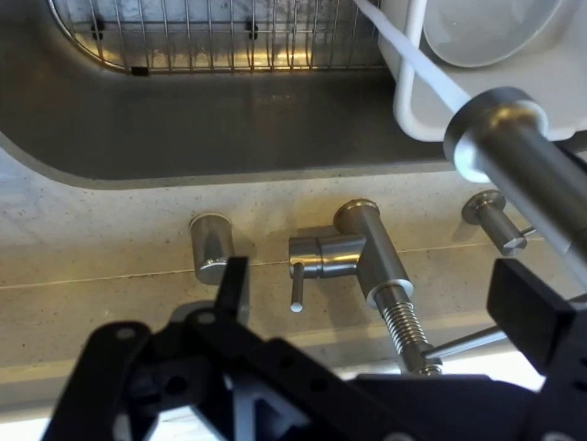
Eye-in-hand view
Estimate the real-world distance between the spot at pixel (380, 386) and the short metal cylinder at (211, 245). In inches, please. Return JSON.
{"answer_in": 14.5}
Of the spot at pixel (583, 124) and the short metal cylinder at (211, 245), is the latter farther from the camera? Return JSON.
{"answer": false}
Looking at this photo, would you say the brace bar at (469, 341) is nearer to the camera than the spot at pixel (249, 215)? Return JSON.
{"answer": true}
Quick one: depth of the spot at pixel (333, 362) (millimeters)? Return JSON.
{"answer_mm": 458}
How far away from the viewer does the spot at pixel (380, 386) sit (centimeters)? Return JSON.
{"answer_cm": 9.3}
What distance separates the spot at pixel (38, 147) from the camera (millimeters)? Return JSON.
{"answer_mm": 423}
